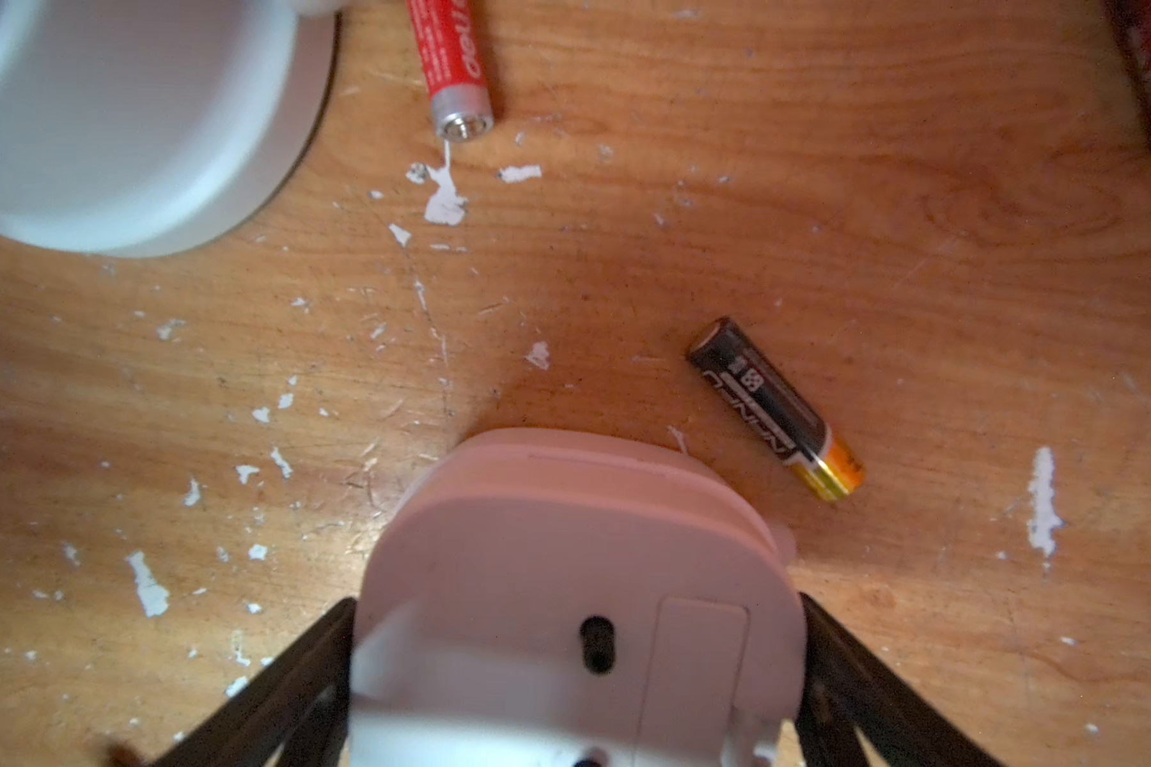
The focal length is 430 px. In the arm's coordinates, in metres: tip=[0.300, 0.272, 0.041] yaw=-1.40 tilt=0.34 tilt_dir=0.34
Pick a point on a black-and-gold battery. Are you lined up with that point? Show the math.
Black-and-gold battery: at (748, 381)
Spot straight below the gripper: (577, 619)
Offset right in the picture ≈ 0.038 m
Offset up in the picture ≈ 0.048 m
Picture right, in the arm's axes = (cos(yaw), sin(yaw)) = (cos(-1.40), sin(-1.40)) = (0.170, -0.985)
Picture up, in the arm's axes = (-sin(yaw), cos(yaw)) = (0.985, 0.170)
Move = offset right · picture right + offset up · picture up = 0.038 · (0.170, -0.985) + 0.048 · (0.985, 0.170) = (0.054, -0.029) m
Goal = tip + move = (0.300, 0.272) + (0.054, -0.029) = (0.354, 0.243) m
Distance to move = √(0.054² + (-0.029)²) = 0.061 m
Lined up (within 0.02 m)? 0.061 ≥ 0.02, so no
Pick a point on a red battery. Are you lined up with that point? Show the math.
Red battery: at (449, 52)
Spot straight below the gripper: (577, 619)
Offset right in the picture ≈ -0.030 m
Offset up in the picture ≈ 0.115 m
Picture right, in the arm's axes = (cos(yaw), sin(yaw)) = (cos(-1.40), sin(-1.40)) = (0.170, -0.985)
Picture up, in the arm's axes = (-sin(yaw), cos(yaw)) = (0.985, 0.170)
Move = offset right · picture right + offset up · picture up = -0.030 · (0.170, -0.985) + 0.115 · (0.985, 0.170) = (0.108, 0.049) m
Goal = tip + move = (0.300, 0.272) + (0.108, 0.049) = (0.408, 0.321) m
Distance to move = √(0.108² + 0.049²) = 0.119 m
Lined up (within 0.02 m)? 0.119 ≥ 0.02, so no
